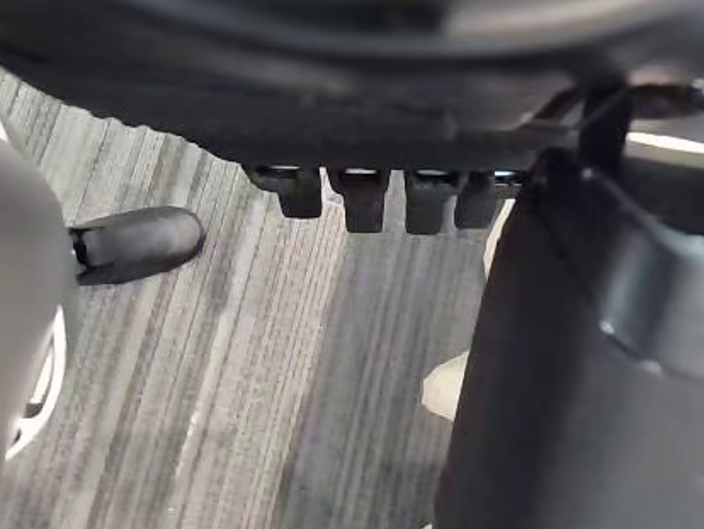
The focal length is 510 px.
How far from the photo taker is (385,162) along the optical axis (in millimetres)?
85

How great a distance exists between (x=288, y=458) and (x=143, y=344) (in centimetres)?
20.2

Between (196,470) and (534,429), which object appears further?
(196,470)

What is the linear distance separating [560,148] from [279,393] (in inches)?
22.25

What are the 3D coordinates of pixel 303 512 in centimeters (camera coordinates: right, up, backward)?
(-5.4, -28.3, -59.2)

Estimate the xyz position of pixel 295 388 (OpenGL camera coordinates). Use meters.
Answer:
(-0.064, -0.143, -0.594)

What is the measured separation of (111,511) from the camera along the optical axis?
0.563m

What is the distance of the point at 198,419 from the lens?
577mm

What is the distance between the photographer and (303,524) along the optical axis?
591 mm

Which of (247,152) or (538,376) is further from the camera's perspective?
(247,152)

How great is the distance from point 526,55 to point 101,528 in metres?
0.653

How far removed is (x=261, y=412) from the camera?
58.7 centimetres

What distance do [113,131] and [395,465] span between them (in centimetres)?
49.0

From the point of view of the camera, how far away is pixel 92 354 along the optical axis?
563 mm

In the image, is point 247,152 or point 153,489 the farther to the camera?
point 153,489

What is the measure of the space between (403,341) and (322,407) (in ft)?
0.401

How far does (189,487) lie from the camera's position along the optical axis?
575 mm

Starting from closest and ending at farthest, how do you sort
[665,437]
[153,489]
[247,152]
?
[665,437] < [247,152] < [153,489]

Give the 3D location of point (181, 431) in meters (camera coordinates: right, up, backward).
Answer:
(-0.182, -0.180, -0.575)

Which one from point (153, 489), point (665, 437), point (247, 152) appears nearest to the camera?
point (665, 437)

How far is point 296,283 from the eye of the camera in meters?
0.596

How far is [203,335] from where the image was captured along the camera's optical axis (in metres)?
0.580
